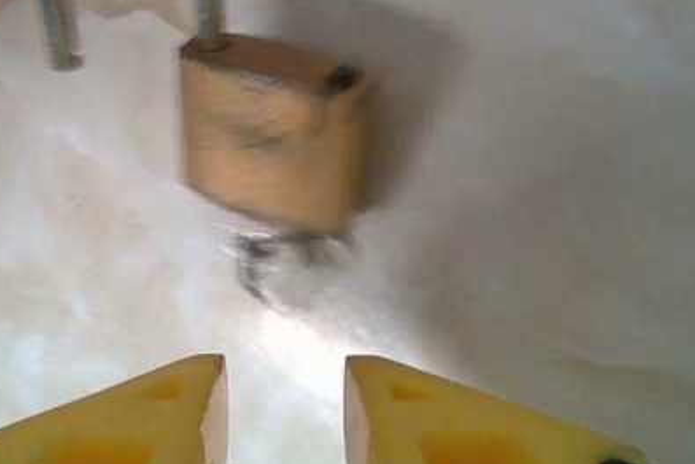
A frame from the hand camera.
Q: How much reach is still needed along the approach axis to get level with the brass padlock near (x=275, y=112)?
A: About 1.6 cm
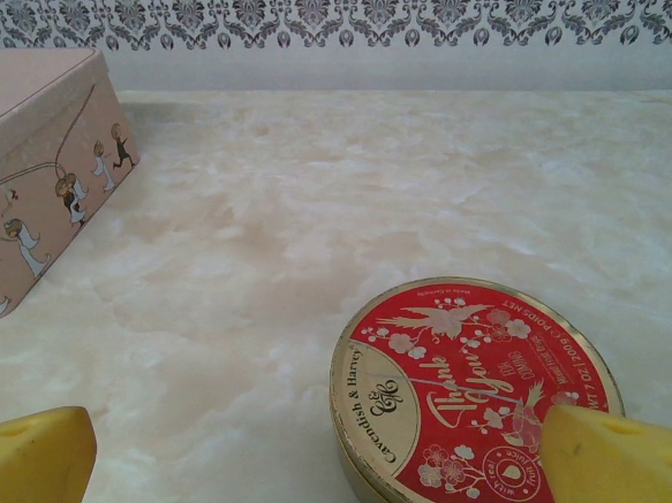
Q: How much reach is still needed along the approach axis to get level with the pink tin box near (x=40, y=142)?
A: About 19.7 cm
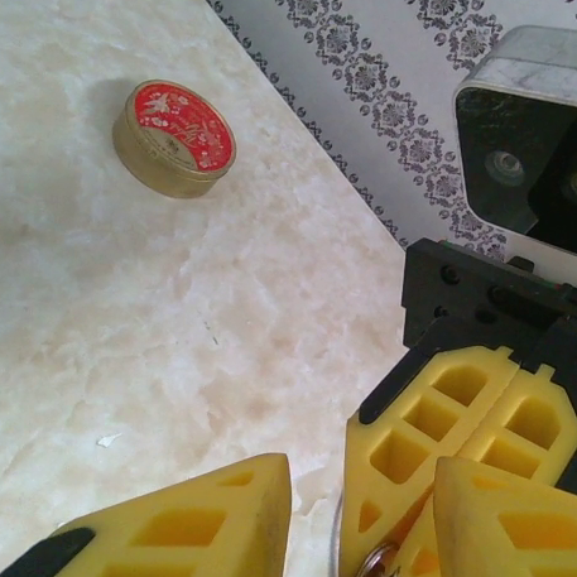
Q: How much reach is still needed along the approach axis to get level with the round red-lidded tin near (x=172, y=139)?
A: About 35.9 cm
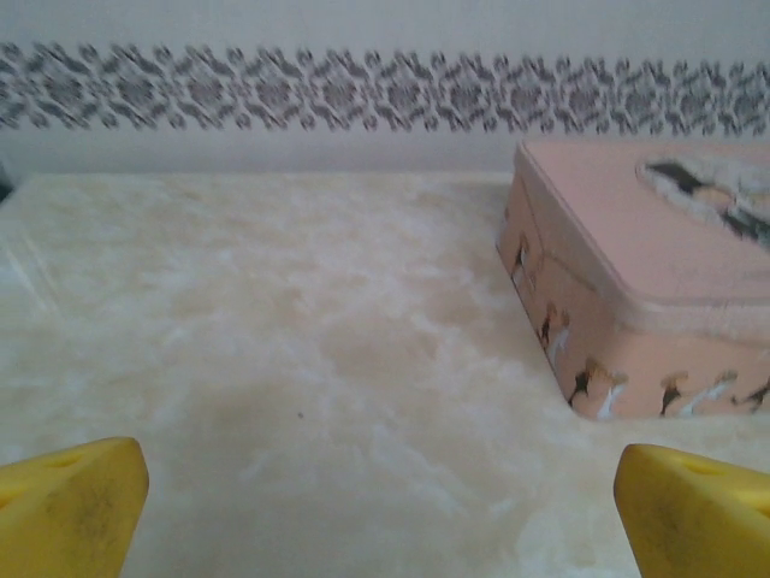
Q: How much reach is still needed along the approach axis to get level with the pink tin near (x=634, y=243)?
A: About 15.6 cm
